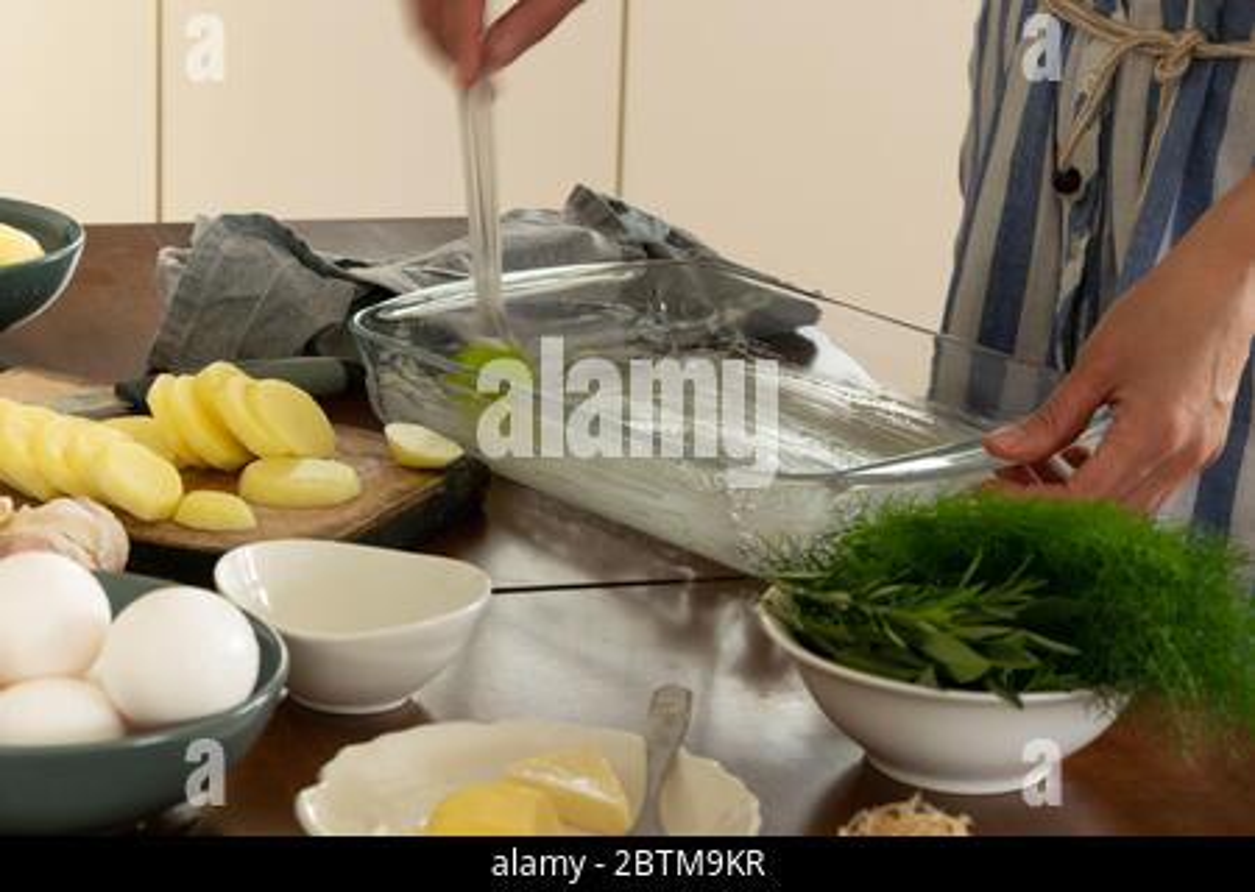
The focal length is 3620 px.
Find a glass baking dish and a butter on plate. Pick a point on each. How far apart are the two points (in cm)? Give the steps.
Glass baking dish: pixel (715, 319), depth ≈ 185.9 cm
Butter on plate: pixel (539, 801), depth ≈ 128.7 cm
Difference in the image plane ≈ 20.6 cm
Depth difference = 185.9 − 128.7 = 57.2 cm
Total distance = √(difference in the image plane² + depth difference²) = √(20.6² + 57.2²) = 60.8 cm
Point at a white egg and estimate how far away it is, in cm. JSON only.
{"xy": [179, 659], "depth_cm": 128.7}
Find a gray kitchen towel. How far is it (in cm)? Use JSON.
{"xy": [322, 288], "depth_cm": 189.1}
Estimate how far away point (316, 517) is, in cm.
159.3
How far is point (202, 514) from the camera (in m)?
1.560
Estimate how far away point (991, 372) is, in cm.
176.7
